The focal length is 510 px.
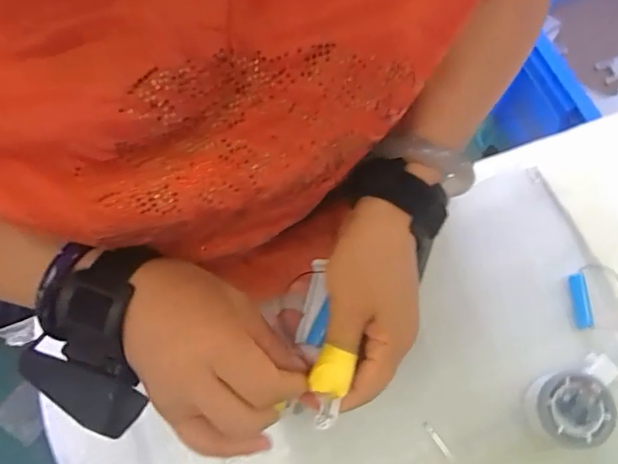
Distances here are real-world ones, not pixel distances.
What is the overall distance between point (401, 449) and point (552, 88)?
18.94 inches

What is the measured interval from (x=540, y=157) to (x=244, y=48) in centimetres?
36.9

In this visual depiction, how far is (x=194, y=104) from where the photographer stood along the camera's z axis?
8.64 inches

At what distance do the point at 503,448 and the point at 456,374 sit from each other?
72mm

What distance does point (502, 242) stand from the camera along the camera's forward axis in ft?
1.528

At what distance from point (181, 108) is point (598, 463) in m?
0.419

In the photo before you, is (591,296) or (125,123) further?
(591,296)

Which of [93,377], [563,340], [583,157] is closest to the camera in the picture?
[93,377]

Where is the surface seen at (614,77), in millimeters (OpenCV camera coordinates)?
(502, -252, 810)

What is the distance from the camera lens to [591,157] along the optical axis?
477 mm

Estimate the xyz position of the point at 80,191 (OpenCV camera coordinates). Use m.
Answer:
(-0.099, -0.017, 0.235)

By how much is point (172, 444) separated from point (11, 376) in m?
0.166

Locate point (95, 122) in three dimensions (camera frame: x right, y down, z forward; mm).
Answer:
(-84, -43, 216)

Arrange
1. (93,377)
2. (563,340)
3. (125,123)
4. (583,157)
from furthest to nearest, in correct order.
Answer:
(583,157) > (563,340) > (93,377) > (125,123)

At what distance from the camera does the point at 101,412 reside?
27.9 centimetres

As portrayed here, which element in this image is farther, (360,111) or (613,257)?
(613,257)

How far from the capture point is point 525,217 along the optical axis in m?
0.469

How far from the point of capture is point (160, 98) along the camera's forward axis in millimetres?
216

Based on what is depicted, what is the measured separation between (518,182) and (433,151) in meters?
0.222

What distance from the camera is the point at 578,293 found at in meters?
0.442

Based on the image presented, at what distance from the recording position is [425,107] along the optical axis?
11.61 inches

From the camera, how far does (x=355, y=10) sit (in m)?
0.207

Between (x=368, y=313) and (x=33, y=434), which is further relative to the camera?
(x=33, y=434)
